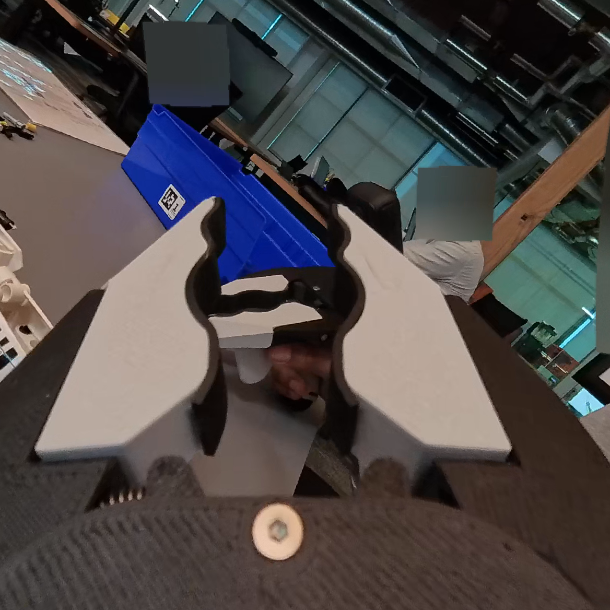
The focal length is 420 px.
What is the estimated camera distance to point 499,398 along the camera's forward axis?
0.247ft

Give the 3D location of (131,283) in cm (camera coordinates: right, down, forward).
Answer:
(-4.0, -0.6, 9.3)

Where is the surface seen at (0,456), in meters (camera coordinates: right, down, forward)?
(-0.045, 0.021, 0.063)

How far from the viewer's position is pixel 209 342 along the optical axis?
0.08 meters

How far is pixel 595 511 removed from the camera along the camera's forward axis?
6.3 cm

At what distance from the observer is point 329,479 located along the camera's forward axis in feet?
1.14

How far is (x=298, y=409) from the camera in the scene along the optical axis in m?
0.39

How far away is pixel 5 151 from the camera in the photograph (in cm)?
34.8

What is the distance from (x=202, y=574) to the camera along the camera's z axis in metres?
0.05

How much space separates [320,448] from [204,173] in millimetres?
316

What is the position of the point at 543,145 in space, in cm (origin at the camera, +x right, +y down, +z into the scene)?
(222.3, -154.2, 388.0)

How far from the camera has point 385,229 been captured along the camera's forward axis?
30.4 centimetres

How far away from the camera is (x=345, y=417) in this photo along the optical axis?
0.08 meters
